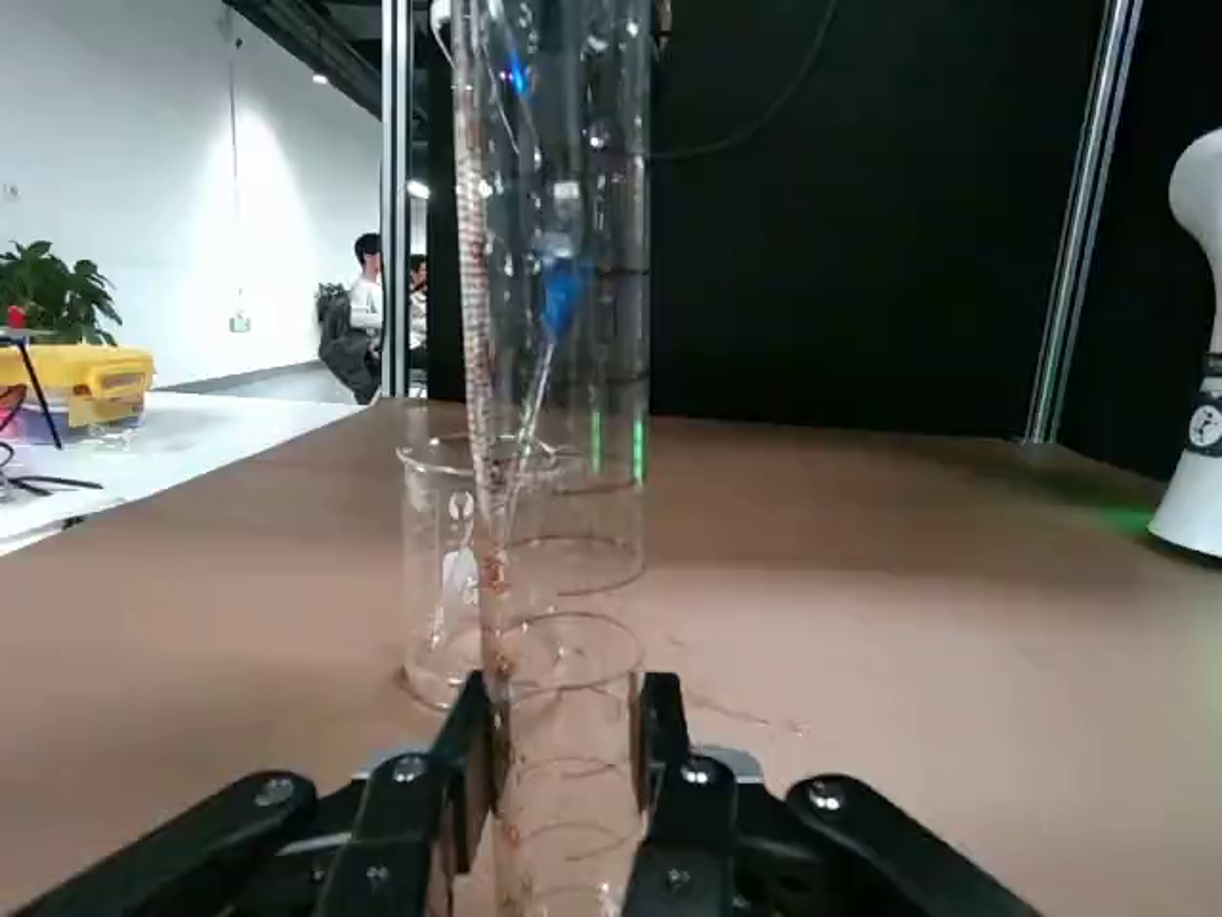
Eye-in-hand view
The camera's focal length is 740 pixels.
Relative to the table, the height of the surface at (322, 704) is 0.0 cm.
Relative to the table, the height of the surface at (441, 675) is 1.6 cm.
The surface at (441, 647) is 3.0 cm above the table.
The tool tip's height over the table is 11.1 cm.
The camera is 19.5 cm above the table.
